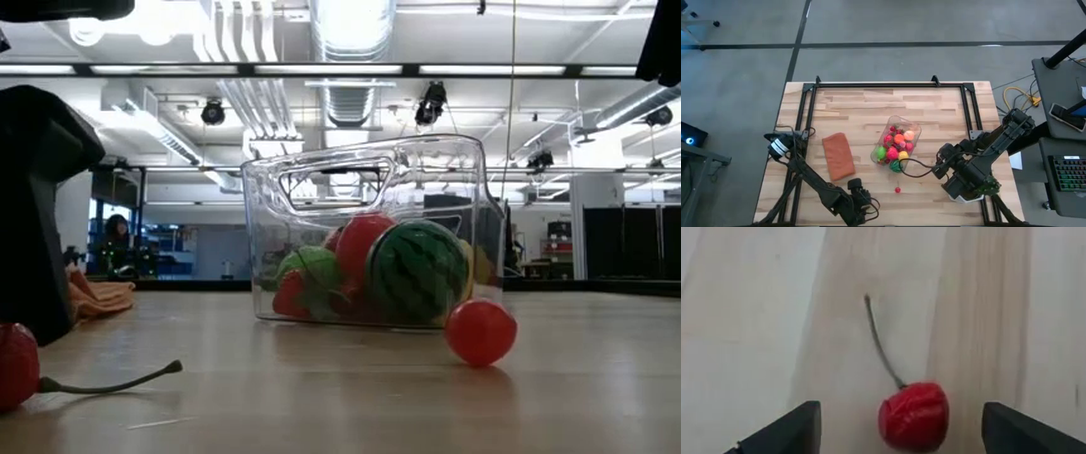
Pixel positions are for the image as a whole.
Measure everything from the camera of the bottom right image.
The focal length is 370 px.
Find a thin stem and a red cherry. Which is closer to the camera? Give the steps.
Thin stem: pixel (877, 342), depth ≈ 12.7 cm
Red cherry: pixel (914, 415), depth ≈ 10.7 cm
Compare the depths: 10.7 < 12.7
Answer: red cherry
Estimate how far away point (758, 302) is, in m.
0.129
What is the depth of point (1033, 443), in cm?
7.9
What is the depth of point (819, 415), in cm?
10.0
